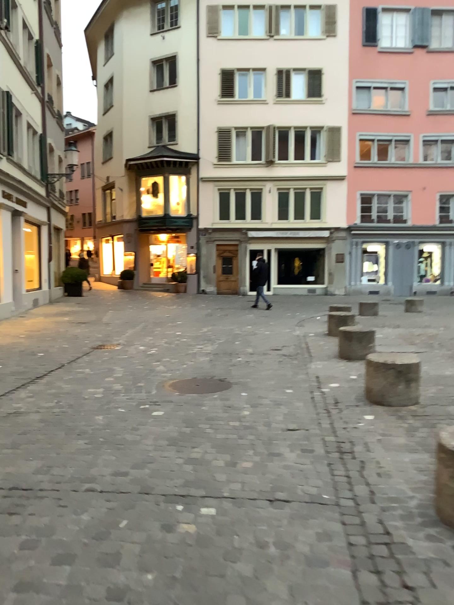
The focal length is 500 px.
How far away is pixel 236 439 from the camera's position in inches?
146

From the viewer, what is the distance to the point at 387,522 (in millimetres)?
2527

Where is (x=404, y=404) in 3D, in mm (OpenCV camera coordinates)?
(1624, 986, 4547)

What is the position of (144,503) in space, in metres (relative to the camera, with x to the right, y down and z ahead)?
(-0.44, 1.12, 2.69)

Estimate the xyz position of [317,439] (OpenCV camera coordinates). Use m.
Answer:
(0.68, 1.07, 3.71)

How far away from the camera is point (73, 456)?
335 cm

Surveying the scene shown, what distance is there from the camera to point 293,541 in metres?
2.36

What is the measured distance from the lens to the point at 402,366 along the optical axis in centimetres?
471

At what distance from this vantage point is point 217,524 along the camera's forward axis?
2486mm

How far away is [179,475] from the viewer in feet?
10.0

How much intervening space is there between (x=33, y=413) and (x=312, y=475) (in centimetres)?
252

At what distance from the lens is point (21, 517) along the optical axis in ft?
8.31

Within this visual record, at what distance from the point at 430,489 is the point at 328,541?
2.77 ft

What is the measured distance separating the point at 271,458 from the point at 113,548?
53.5 inches

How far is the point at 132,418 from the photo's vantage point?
4.17 m
